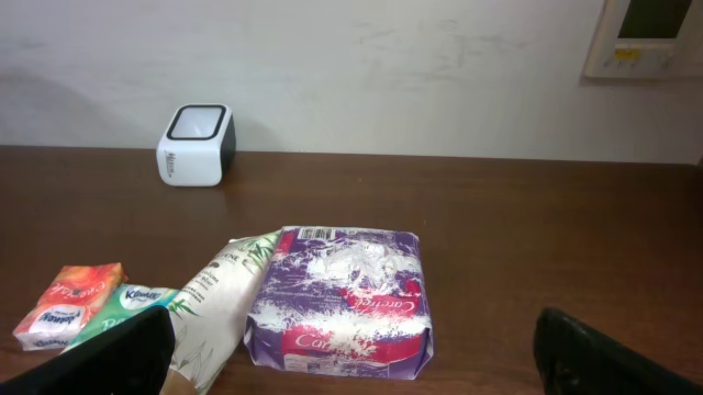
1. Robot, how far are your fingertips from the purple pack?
153 mm in a straight line.
